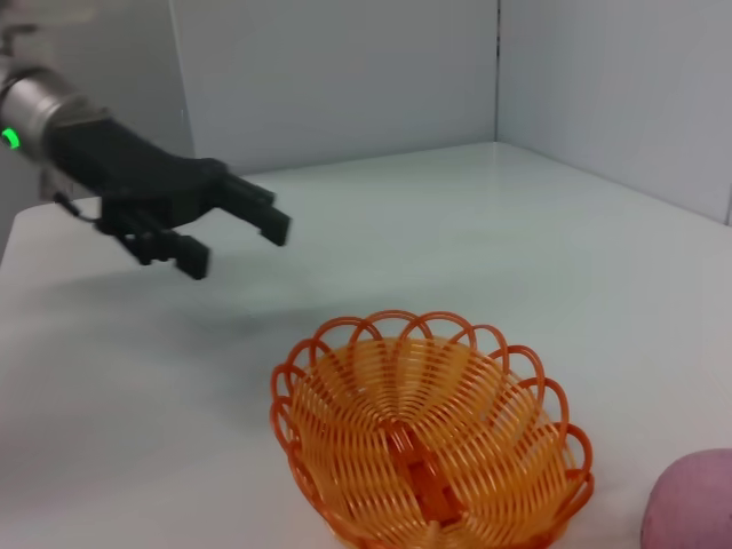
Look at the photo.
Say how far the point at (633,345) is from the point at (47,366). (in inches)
14.4 inches
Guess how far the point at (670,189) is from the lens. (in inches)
25.8 inches
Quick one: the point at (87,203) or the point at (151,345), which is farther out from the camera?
the point at (87,203)
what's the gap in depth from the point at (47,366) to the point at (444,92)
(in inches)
17.8 inches
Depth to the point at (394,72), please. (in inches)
34.1 inches
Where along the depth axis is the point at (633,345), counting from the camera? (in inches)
16.7 inches
